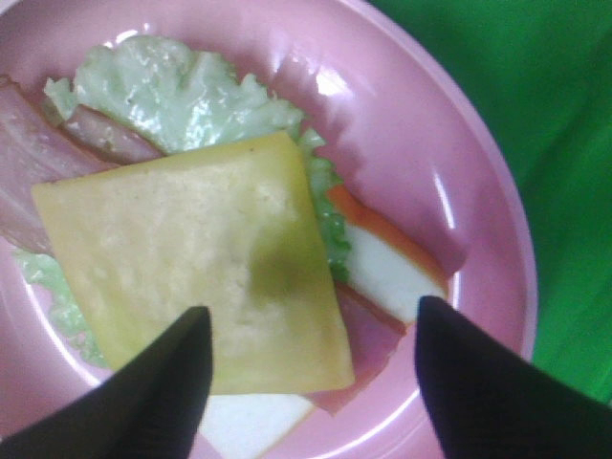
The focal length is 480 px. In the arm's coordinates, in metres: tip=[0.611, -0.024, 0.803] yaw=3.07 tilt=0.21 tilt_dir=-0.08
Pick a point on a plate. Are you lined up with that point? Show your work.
Plate: at (411, 147)
Where the gripper would land: (319, 298)
Gap right in the image ≈ 0.023 m
Gap up in the image ≈ 0.038 m
Image right, in the arm's axes = (cos(yaw), sin(yaw)) = (cos(3.07), sin(3.07)) = (-0.997, 0.072)
Image up, in the arm's axes = (-sin(yaw), cos(yaw)) = (-0.072, -0.997)
Move = gap right × image right + gap up × image up = 0.023 × (-0.997, 0.072) + 0.038 × (-0.072, -0.997) = (-0.026, -0.036) m
Target = tip + move = (0.611, -0.024) + (-0.026, -0.036) = (0.585, -0.060) m
Distance to move = √((-0.026)² + (-0.036)²) = 0.044 m
Lined up (within 0.02 m)? 0.044 ≥ 0.02, so no
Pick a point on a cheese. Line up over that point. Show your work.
Cheese: at (208, 227)
Where the gripper would land: (319, 298)
Gap right in the image ≈ -0.032 m
Gap up in the image ≈ 0.019 m
Image right, in the arm's axes = (cos(yaw), sin(yaw)) = (cos(3.07), sin(3.07)) = (-0.997, 0.072)
Image up, in the arm's axes = (-sin(yaw), cos(yaw)) = (-0.072, -0.997)
Move = gap right × image right + gap up × image up = -0.032 × (-0.997, 0.072) + 0.019 × (-0.072, -0.997) = (0.031, -0.021) m
Target = tip + move = (0.611, -0.024) + (0.031, -0.021) = (0.642, -0.045) m
Distance to move = √(0.031² + (-0.021)²) = 0.037 m
Lined up to begin with (within 0.02 m)? 0.037 ≥ 0.02, so no
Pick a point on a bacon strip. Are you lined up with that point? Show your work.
Bacon strip: at (36, 155)
Where the gripper would land: (319, 298)
Gap right in the image ≈ -0.090 m
Gap up in the image ≈ 0.034 m
Image right, in the arm's axes = (cos(yaw), sin(yaw)) = (cos(3.07), sin(3.07)) = (-0.997, 0.072)
Image up, in the arm's axes = (-sin(yaw), cos(yaw)) = (-0.072, -0.997)
Move = gap right × image right + gap up × image up = -0.090 × (-0.997, 0.072) + 0.034 × (-0.072, -0.997) = (0.087, -0.040) m
Target = tip + move = (0.611, -0.024) + (0.087, -0.040) = (0.698, -0.064) m
Distance to move = √(0.087² + (-0.040)²) = 0.096 m
Lined up (within 0.02 m)? 0.096 ≥ 0.02, so no
